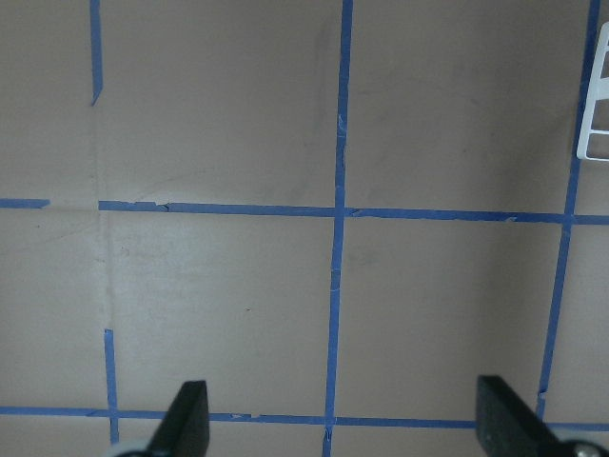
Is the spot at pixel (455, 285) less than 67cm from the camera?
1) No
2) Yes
2

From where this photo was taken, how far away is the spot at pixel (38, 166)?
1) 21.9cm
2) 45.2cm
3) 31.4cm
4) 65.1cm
2

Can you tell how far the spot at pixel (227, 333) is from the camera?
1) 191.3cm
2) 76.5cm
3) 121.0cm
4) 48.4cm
4

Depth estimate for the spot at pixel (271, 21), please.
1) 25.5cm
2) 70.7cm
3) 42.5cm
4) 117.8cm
3

